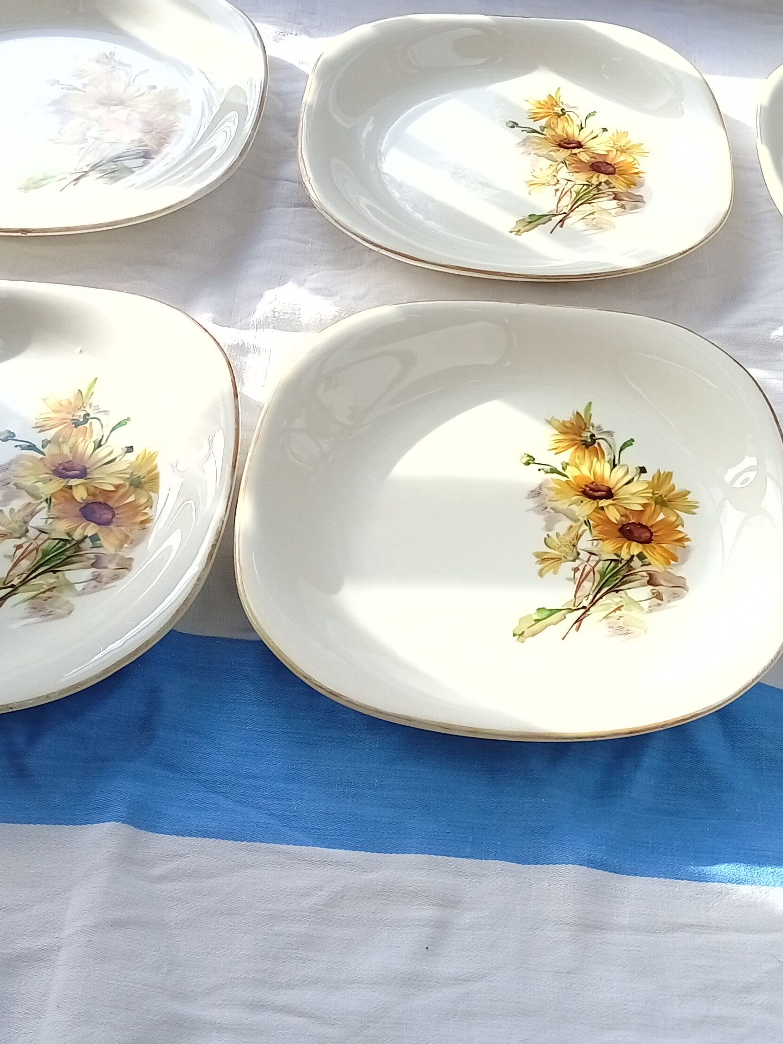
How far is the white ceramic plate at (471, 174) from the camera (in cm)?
86.9
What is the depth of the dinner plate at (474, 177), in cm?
86.9
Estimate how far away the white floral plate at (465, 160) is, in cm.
86.9
